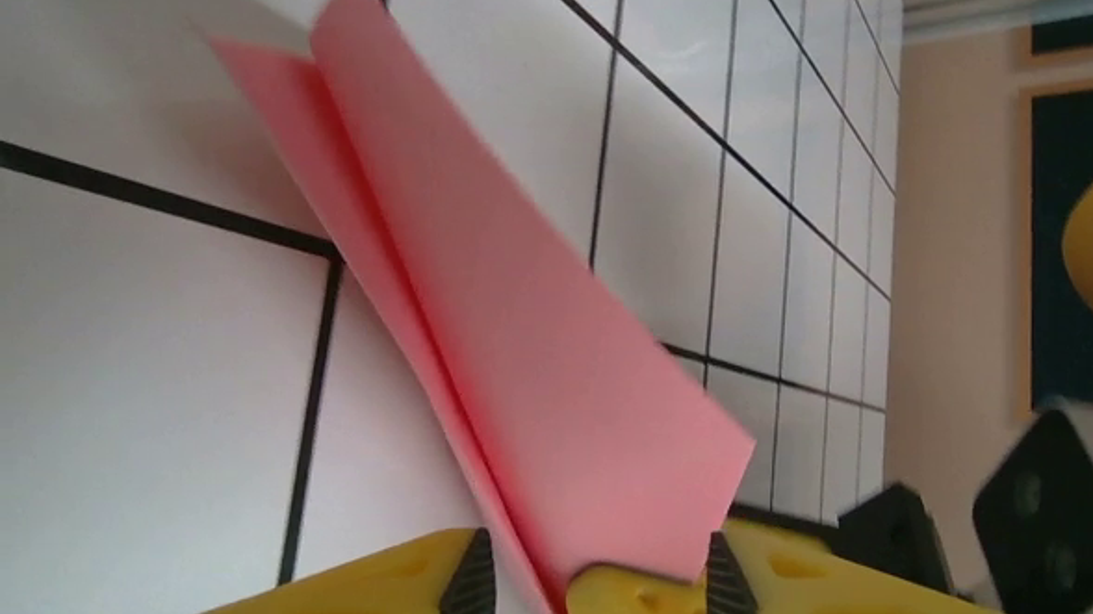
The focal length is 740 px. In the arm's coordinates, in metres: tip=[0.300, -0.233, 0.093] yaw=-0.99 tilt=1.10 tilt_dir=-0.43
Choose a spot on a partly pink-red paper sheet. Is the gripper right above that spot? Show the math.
Partly pink-red paper sheet: at (596, 457)
Where the gripper would land: (216, 485)
Offset right in the picture ≈ 0.042 m
Offset up in the picture ≈ 0.004 m
Picture right, in the arm's axes = (cos(yaw), sin(yaw)) = (cos(-0.99), sin(-0.99)) = (0.549, -0.836)
Picture up, in the arm's axes = (-sin(yaw), cos(yaw)) = (0.836, 0.549)
Move = offset right * picture right + offset up * picture up = 0.042 * (0.549, -0.836) + 0.004 * (0.836, 0.549) = (0.026, -0.033) m
Target = tip + move = (0.300, -0.233) + (0.026, -0.033) = (0.326, -0.266) m
Distance to move = sqrt(0.026^2 + (-0.033)^2) = 0.042 m
Lined up (within 0.02 m)? 0.042 >= 0.02, so no
